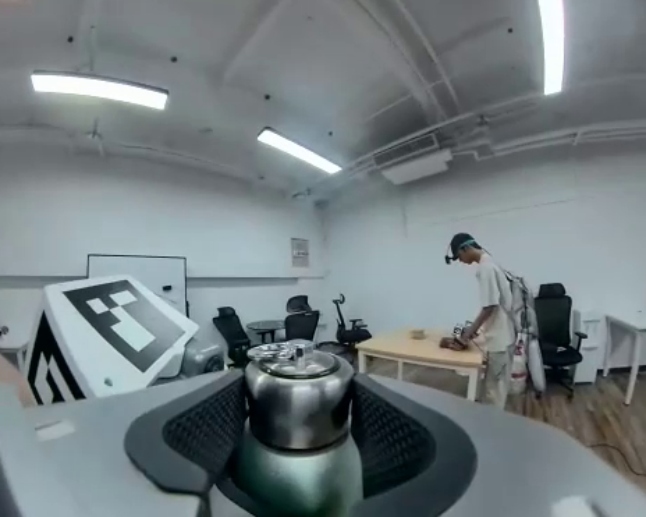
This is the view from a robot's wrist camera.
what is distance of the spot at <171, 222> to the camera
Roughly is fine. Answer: It's about 251 centimetres away.
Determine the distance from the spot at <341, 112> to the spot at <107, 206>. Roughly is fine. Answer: The distance is about 331 centimetres.
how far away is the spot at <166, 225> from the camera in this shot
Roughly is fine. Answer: It's roughly 245 centimetres from the lens.
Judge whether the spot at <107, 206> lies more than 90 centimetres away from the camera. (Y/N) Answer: Y
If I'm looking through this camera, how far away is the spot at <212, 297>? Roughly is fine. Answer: Roughly 287 centimetres from the viewpoint.
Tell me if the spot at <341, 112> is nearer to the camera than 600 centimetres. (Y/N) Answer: Y
